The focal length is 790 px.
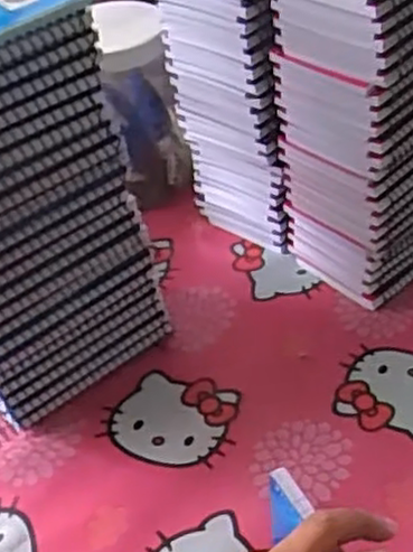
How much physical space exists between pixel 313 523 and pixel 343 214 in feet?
0.870

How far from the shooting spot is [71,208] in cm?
49.1

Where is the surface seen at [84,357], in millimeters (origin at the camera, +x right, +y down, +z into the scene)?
(-84, 56, 554)

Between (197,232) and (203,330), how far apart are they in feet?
0.377

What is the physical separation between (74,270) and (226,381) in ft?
0.446

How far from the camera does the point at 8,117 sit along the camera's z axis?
1.429 feet

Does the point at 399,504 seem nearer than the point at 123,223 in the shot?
Yes

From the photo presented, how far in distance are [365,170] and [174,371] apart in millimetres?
196

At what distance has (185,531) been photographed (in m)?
0.480

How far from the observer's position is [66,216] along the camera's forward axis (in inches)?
19.32

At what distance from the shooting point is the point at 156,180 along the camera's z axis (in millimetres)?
720

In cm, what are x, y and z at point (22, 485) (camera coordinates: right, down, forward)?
(-11.8, 13.4, 51.9)

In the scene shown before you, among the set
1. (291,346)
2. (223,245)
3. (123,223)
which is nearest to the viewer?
(123,223)

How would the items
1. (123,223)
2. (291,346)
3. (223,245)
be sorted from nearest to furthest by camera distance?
(123,223)
(291,346)
(223,245)

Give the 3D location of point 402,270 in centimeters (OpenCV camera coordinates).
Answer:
(14.8, -0.4, 59.2)

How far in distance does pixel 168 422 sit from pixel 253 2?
28.3 centimetres

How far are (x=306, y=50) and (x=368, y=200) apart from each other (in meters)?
0.109

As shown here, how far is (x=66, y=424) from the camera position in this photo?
548mm

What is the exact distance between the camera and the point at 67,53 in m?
0.437

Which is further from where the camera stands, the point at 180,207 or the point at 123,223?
the point at 180,207

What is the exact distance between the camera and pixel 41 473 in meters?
0.524

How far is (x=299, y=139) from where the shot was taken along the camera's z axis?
0.557 m

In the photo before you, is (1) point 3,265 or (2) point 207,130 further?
(2) point 207,130
